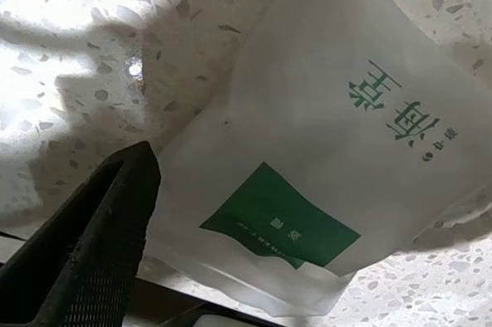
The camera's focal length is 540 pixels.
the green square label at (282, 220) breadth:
31 millimetres
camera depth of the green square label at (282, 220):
131 millimetres
